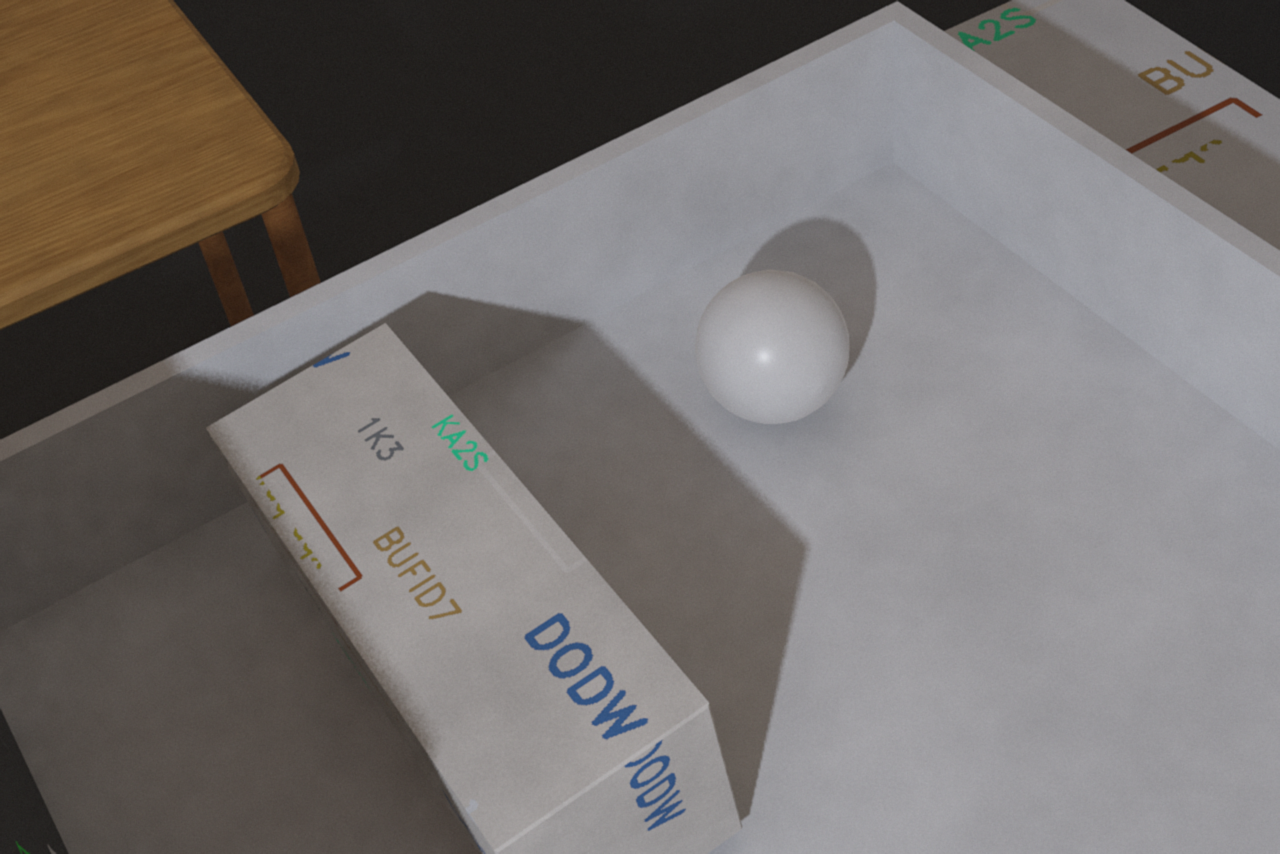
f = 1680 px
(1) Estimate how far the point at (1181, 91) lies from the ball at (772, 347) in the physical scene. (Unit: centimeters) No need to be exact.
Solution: ~28 centimetres.
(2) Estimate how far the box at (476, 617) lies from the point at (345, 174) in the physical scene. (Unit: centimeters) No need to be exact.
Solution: ~164 centimetres.
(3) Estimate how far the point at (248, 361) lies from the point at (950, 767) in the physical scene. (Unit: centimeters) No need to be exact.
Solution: ~28 centimetres.
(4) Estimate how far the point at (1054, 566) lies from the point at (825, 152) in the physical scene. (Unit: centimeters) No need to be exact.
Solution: ~22 centimetres.
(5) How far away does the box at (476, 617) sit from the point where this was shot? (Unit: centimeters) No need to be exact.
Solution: ~49 centimetres.
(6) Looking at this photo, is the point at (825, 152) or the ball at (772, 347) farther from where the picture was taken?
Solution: The point at (825, 152).
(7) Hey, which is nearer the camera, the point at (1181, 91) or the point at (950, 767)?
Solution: The point at (950, 767).
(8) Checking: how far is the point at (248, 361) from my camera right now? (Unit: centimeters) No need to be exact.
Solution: ~59 centimetres.
